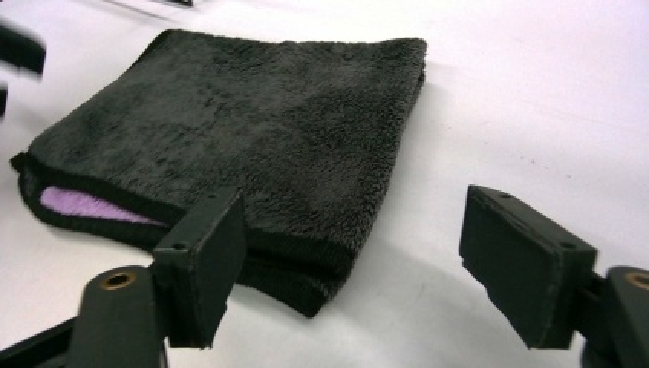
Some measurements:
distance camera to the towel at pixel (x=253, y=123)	17.6 cm.
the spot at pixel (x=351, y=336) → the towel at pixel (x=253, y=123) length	11.3 cm.
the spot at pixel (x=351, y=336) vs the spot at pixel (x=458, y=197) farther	The spot at pixel (x=458, y=197).
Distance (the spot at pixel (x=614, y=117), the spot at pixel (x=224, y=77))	21.2 cm.
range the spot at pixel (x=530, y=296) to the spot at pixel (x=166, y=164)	16.4 cm.
